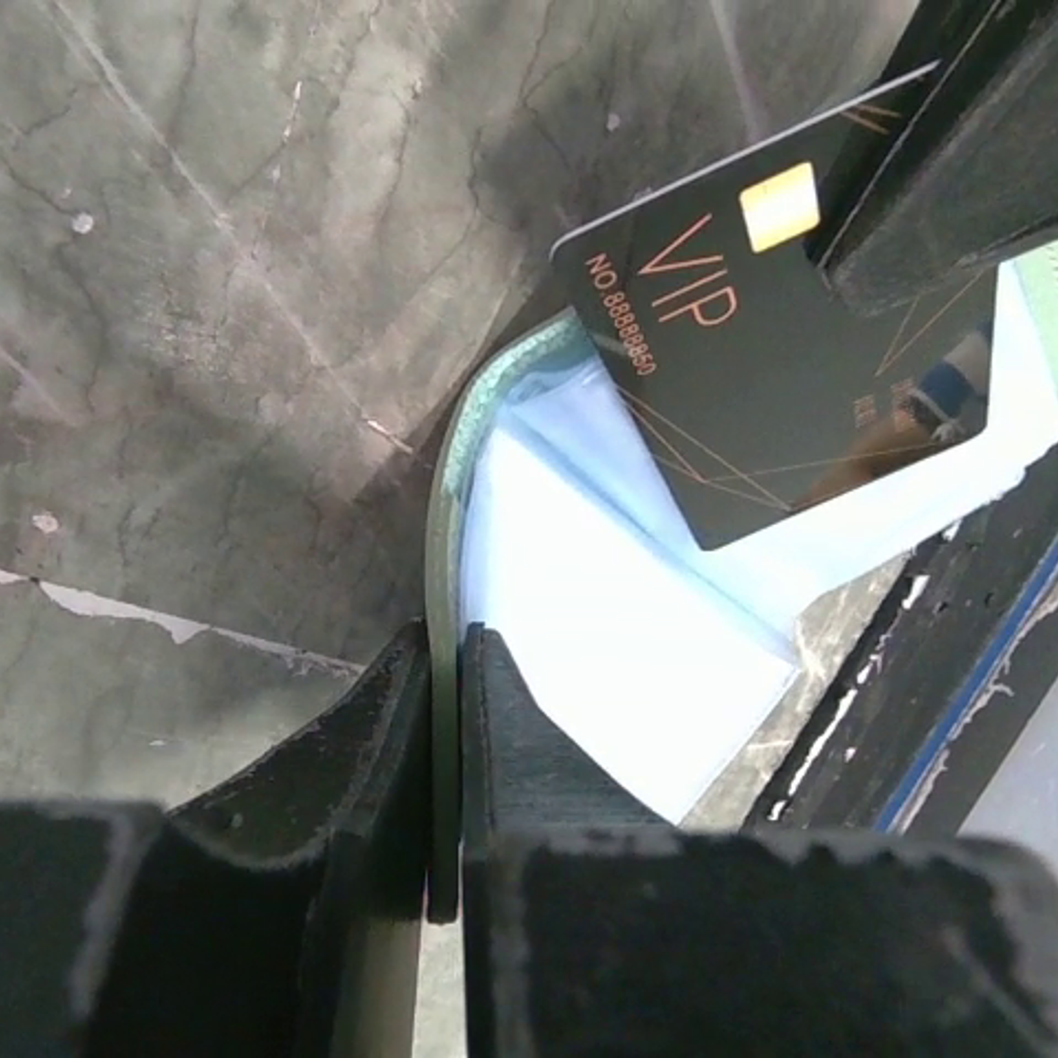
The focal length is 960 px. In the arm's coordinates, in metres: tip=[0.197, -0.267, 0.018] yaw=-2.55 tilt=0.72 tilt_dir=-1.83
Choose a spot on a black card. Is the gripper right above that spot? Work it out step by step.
Black card: pixel (794, 395)
Spot straight below the gripper: (419, 617)
Offset right in the picture: about 0.046 m
Offset up in the picture: about 0.039 m
Picture right, in the arm's axes = (cos(yaw), sin(yaw)) = (cos(-2.55), sin(-2.55)) = (-0.830, -0.558)
Picture up, in the arm's axes = (-sin(yaw), cos(yaw)) = (0.558, -0.830)
Move = offset right * picture right + offset up * picture up = 0.046 * (-0.830, -0.558) + 0.039 * (0.558, -0.830) = (-0.016, -0.058) m
Goal = tip + move = (0.197, -0.267) + (-0.016, -0.058) = (0.181, -0.325) m
Length of the move = sqrt((-0.016)^2 + (-0.058)^2) = 0.060 m
Lined up (within 0.02 m)? 0.060 >= 0.02, so no
